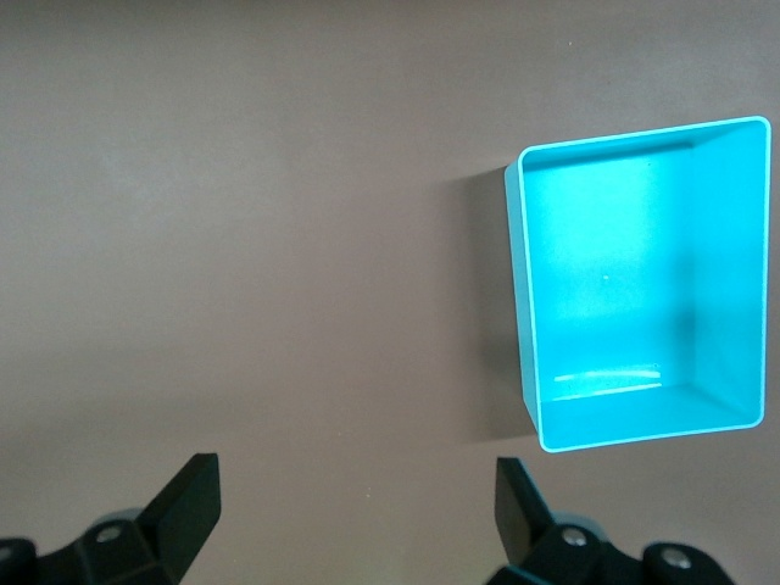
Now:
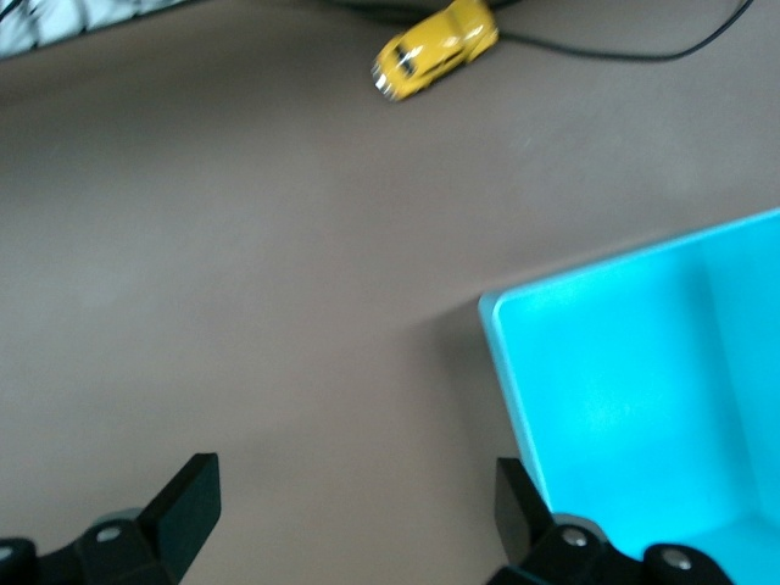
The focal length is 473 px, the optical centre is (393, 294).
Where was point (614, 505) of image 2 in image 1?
[580, 357]
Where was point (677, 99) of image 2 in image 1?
[701, 26]
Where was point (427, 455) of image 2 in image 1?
[440, 288]
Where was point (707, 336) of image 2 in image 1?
[682, 234]
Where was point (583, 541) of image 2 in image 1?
on the gripper
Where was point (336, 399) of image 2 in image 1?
[378, 230]
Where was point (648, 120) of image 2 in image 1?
[673, 41]
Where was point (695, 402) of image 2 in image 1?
[661, 286]
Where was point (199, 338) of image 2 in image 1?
[277, 161]
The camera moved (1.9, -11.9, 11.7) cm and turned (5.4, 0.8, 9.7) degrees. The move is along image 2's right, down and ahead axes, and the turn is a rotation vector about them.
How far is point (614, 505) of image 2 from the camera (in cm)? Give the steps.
In image 1: (580, 357)
Lens distortion: small
Without the rotation = (580, 357) rotated by (-5.4, -0.8, -9.7) degrees = (587, 370)
Disparity in y = 370 − 505 = -135 px
Pixels from centre = 370 − 294 = 76 px
Depth = (focal length × move down − pixels from centre × move ahead) / disparity = (473 × (-11.9) − 76 × 11.7) / (-135) = (-5628.7 − 889.2) / (-135) = -6517.9 / (-135) = 48.3 cm
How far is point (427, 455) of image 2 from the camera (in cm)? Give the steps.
In image 1: (440, 288)
Lens distortion: small
Without the rotation = (440, 288) rotated by (-5.4, -0.8, -9.7) degrees = (436, 325)
Disparity in y = 325 − 455 = -130 px
Pixels from centre = 325 − 294 = 31 px
Depth = (focal length × move down − pixels from centre × move ahead) / disparity = (473 × (-11.9) − 31 × 11.7) / (-130) = (-5628.7 − 362.7) / (-130) = -5991.4 / (-130) = 46.1 cm
